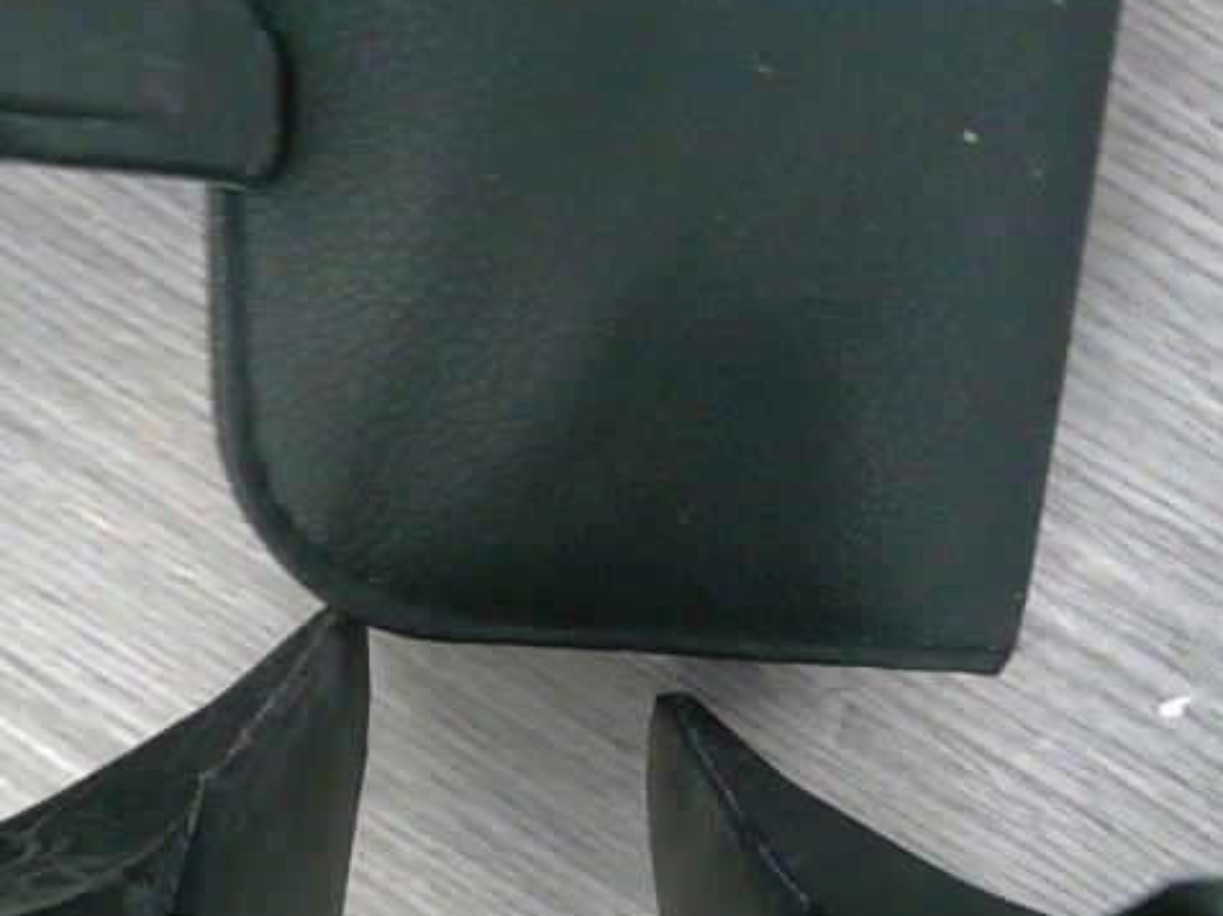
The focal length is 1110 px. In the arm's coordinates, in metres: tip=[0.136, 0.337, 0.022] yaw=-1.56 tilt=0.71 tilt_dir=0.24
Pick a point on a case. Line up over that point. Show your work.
Case: at (657, 304)
Spot straight below the gripper: (511, 693)
Gap right in the image ≈ 0.022 m
Gap up in the image ≈ 0.053 m
Image right, in the arm's axes = (cos(yaw), sin(yaw)) = (cos(-1.56), sin(-1.56)) = (0.011, -1.000)
Image up, in the arm's axes = (-sin(yaw), cos(yaw)) = (1.000, 0.011)
Move = gap right × image right + gap up × image up = 0.022 × (0.011, -1.000) + 0.053 × (1.000, 0.011) = (0.053, -0.021) m
New position = tip + move = (0.136, 0.337) + (0.053, -0.021) = (0.189, 0.316) m
Length of the move = √(0.053² + (-0.021)²) = 0.057 m
Already lined up (within 0.02 m)? 0.057 ≥ 0.02, so no
